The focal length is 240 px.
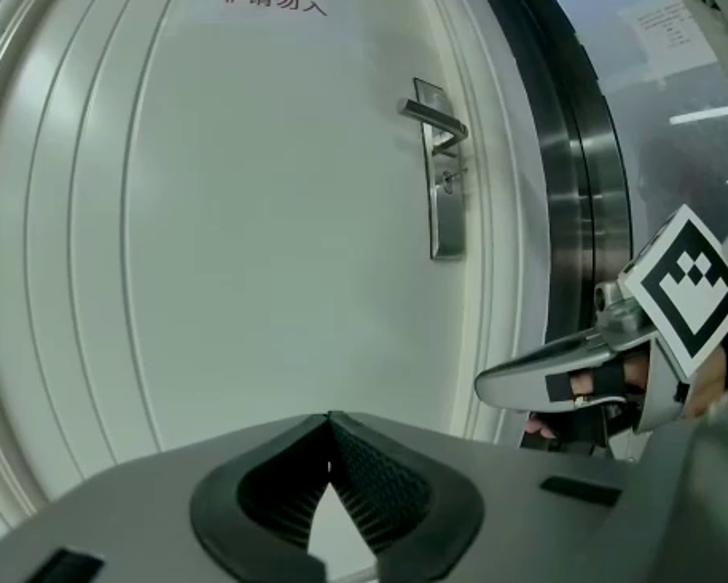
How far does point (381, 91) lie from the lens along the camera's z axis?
0.334 meters

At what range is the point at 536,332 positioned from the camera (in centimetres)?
52.1

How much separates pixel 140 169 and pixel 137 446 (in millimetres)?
372

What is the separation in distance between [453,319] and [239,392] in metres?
0.364

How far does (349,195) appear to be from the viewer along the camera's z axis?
1.058 ft

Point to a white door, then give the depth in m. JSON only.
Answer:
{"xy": [212, 212], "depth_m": 0.243}

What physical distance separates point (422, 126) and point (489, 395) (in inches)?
16.20

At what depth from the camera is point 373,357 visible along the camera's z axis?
357 millimetres

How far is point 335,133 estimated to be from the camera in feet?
1.003

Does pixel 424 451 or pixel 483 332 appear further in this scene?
pixel 483 332

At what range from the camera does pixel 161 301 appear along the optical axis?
22.2 centimetres

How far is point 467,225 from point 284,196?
314mm

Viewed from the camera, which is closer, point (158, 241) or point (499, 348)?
point (158, 241)

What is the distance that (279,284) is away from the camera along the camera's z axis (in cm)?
28.7

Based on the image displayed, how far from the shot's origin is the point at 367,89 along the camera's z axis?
323mm

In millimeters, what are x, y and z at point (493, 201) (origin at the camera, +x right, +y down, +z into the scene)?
(234, -160, 405)

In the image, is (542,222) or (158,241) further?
(542,222)

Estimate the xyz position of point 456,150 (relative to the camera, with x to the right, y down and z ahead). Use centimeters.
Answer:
(17.2, -25.2, 39.7)
